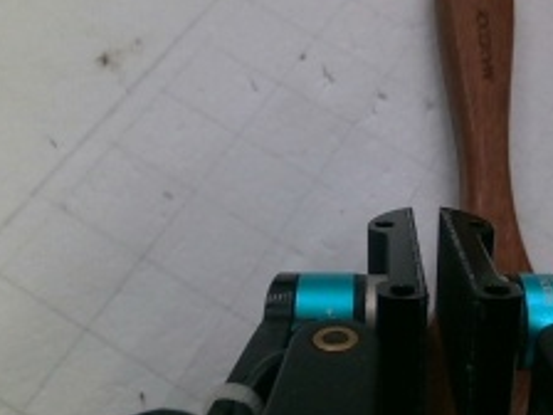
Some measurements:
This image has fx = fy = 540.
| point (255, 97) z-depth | 15cm |
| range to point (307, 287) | 8cm |
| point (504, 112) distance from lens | 13cm |
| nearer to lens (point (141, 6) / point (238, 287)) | point (238, 287) |
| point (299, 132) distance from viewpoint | 15cm |
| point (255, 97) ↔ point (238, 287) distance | 5cm |
